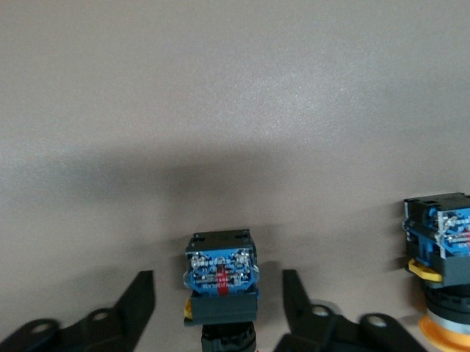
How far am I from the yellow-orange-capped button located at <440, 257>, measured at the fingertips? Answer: I'd put it at 11.5cm.
